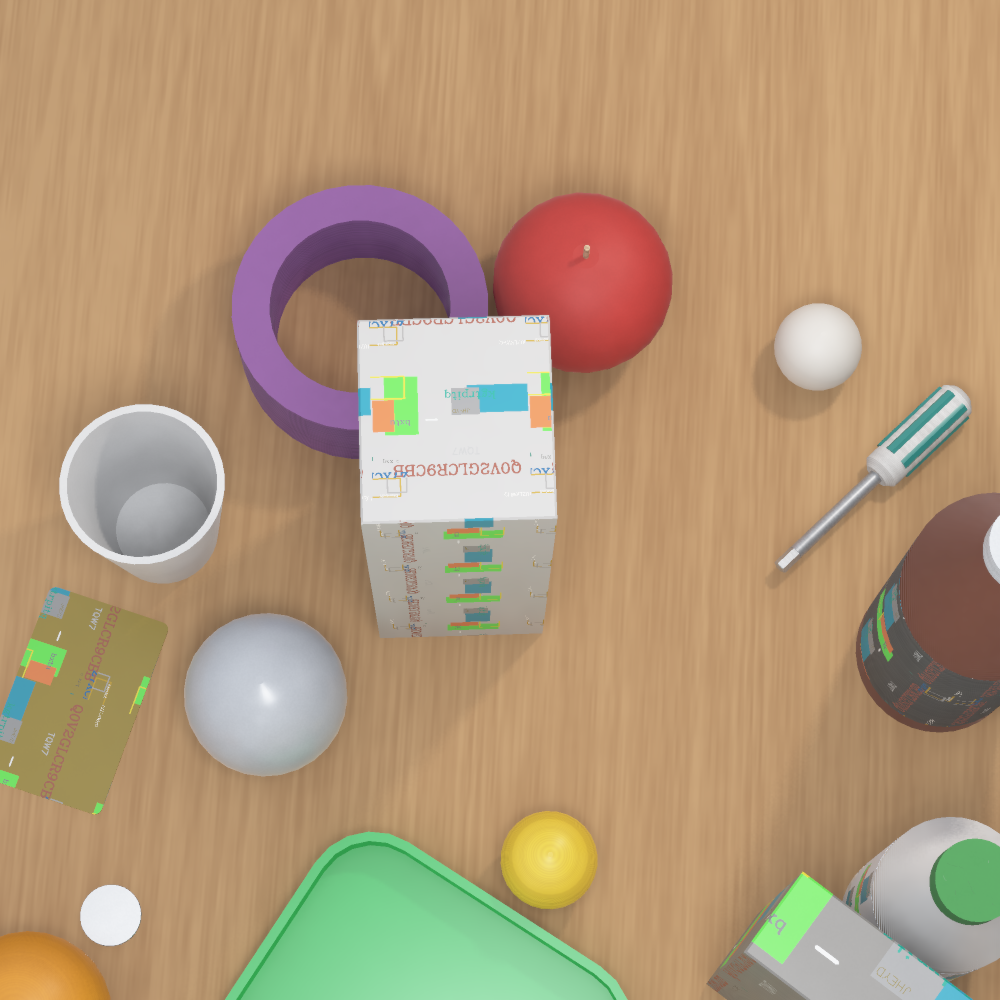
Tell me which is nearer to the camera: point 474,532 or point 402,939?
point 474,532

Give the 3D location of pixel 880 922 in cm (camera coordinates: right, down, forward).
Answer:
(14.4, 16.0, 103.6)

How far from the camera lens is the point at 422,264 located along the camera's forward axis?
3.876 ft

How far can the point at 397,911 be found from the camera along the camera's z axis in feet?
3.710

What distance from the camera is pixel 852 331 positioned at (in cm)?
116.4

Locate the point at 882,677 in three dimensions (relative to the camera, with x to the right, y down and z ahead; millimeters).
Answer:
(157, 73, 1120)

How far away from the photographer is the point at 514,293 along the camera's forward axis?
44.89 inches

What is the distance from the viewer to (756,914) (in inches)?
44.69

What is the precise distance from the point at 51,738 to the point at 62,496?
0.386 ft

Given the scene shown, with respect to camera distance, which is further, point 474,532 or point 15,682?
point 15,682

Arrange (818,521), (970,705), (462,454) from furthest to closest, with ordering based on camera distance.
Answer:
(818,521)
(970,705)
(462,454)

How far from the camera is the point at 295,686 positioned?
109.2cm

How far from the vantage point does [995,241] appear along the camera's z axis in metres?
1.208

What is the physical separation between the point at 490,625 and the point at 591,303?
0.461 ft

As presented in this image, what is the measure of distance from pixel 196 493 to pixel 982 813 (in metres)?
0.359

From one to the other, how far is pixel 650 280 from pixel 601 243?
0.026 meters

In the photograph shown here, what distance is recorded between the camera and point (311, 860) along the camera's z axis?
113.9 cm
